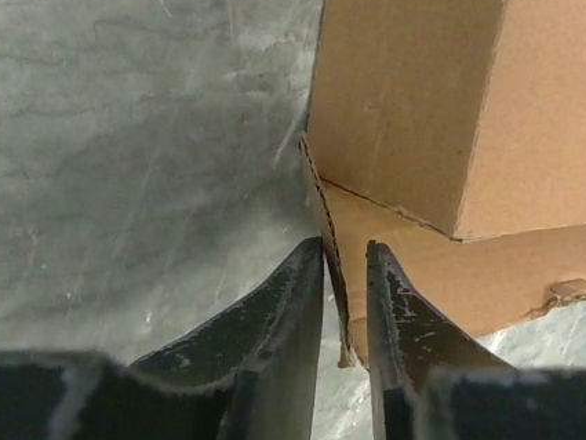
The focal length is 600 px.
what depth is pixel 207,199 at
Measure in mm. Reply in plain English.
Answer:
Looks like 166 millimeters.
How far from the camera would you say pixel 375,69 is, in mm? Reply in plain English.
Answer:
Depth: 149 millimeters.
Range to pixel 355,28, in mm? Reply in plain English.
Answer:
Maybe 154 millimeters.
